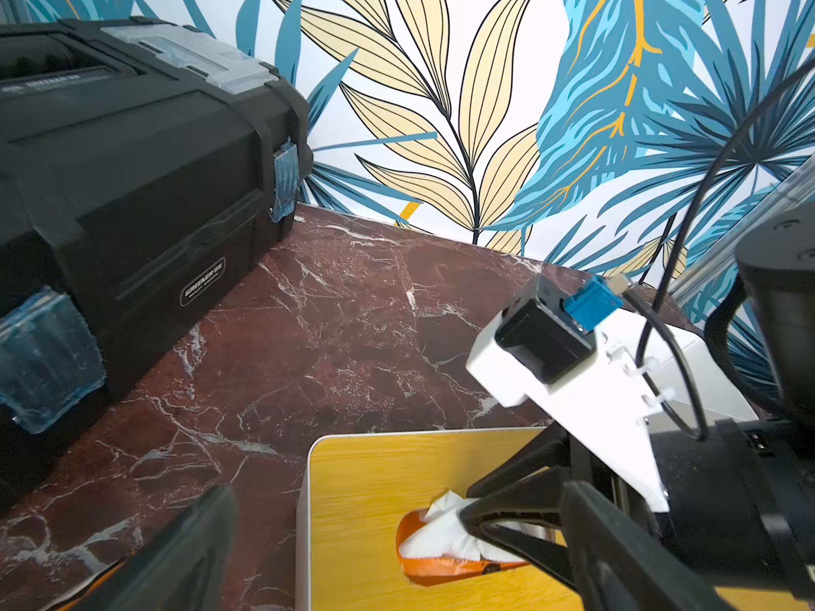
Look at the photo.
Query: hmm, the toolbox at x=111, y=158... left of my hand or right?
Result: Left.
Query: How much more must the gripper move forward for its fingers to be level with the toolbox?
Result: About 15.7 centimeters.
